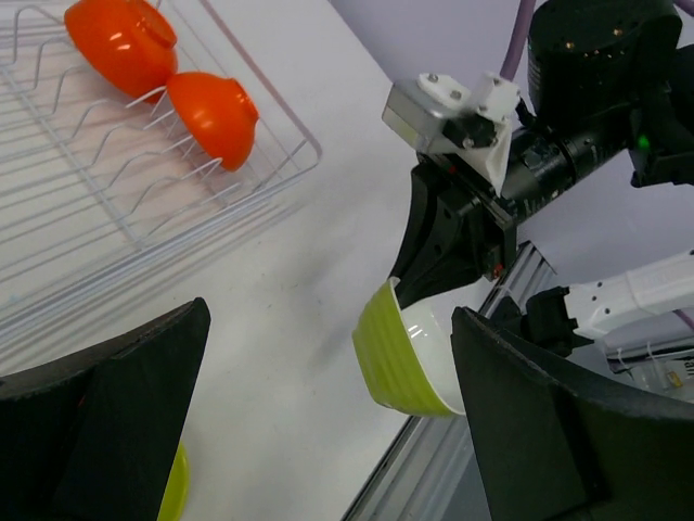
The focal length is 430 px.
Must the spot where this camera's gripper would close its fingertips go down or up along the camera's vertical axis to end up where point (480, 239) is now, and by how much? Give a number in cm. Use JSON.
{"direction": "up", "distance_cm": 3.4}

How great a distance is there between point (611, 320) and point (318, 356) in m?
0.359

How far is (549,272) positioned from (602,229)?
13.2 cm

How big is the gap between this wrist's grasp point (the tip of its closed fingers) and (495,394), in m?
0.064

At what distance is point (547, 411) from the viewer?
0.256ft

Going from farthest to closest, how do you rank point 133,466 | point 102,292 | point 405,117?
1. point 102,292
2. point 405,117
3. point 133,466

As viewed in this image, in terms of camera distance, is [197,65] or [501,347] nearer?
[501,347]

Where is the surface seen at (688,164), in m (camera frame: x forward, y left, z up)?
(0.258, -0.211, 0.061)

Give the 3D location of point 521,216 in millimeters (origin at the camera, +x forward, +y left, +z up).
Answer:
(276, -115, 30)

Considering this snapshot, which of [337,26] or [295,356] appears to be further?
[337,26]

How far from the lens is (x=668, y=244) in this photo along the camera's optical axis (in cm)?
72.6

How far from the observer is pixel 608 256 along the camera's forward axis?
0.793 meters

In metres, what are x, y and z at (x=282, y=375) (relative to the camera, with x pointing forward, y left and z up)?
(0.458, 0.068, -0.121)

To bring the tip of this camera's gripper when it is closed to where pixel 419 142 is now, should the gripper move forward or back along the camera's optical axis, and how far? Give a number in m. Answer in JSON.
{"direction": "forward", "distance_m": 0.072}

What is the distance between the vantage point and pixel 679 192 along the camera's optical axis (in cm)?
67.7

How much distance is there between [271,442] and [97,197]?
302mm

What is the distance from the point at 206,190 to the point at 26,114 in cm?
18.4

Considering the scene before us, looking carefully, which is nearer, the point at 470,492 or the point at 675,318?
the point at 470,492

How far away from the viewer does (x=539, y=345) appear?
57.4cm

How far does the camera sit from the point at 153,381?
10.9cm

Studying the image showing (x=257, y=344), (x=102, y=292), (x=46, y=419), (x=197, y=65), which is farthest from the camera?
(x=197, y=65)

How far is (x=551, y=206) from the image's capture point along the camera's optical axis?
0.808 metres

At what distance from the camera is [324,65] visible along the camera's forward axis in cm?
72.2

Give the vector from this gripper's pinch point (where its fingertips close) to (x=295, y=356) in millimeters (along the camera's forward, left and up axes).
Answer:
(327, 50, -87)

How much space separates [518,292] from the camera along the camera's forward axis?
2.536 ft

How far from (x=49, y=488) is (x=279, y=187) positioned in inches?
19.94

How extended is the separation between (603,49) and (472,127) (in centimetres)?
8.1
